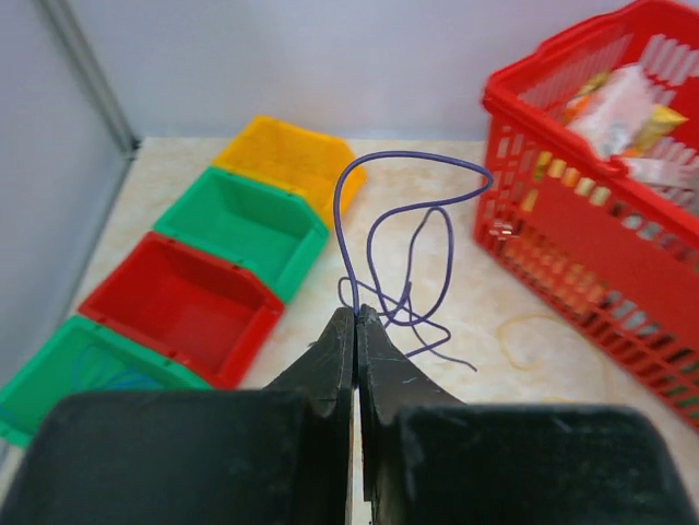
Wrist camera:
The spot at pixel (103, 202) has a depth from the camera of 65.4 cm.
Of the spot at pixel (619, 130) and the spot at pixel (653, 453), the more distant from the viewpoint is the spot at pixel (619, 130).
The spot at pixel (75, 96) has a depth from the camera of 60.3 cm.
